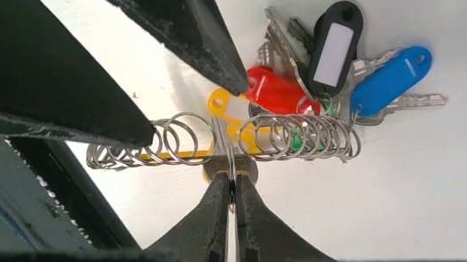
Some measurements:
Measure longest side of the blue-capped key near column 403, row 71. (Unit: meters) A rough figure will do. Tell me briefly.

I'd say 0.05 m.

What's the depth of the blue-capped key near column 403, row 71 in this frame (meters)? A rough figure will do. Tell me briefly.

That's 0.20 m.

